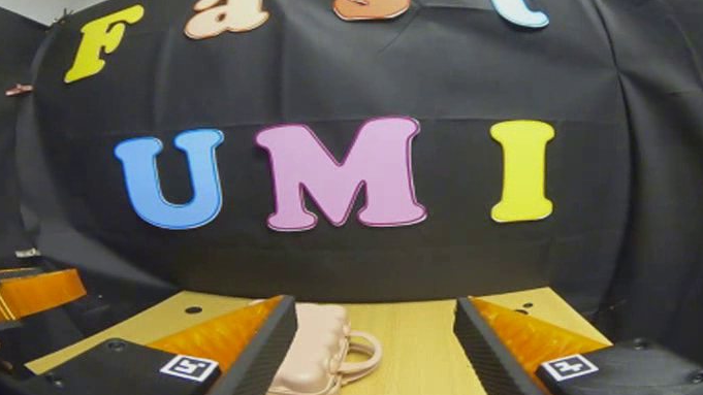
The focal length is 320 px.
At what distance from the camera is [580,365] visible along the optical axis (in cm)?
5.7

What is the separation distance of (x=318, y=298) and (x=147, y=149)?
0.634m

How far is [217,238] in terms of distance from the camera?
766 millimetres

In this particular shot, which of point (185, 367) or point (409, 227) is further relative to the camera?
point (409, 227)

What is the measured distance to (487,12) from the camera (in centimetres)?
57.6

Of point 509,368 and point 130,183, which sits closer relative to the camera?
point 509,368

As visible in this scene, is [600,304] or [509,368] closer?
[509,368]

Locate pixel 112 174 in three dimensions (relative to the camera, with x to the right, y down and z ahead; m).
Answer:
(-0.648, -0.067, 0.636)

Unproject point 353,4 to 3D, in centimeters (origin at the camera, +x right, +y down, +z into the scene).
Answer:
(-0.3, -53.2, 61.6)

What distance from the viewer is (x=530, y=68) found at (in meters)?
0.598

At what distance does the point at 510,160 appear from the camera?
0.642 metres

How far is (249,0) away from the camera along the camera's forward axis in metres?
0.644

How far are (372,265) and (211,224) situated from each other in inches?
17.01

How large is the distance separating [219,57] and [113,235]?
630 millimetres

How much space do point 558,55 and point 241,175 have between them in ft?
2.919

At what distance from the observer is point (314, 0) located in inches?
24.19

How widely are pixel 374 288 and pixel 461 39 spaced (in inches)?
28.16

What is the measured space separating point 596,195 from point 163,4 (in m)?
1.344

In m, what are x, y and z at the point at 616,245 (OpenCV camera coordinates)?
(0.800, 0.171, 0.661)

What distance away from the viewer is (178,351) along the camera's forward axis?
81 millimetres

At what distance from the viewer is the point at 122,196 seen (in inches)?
26.26
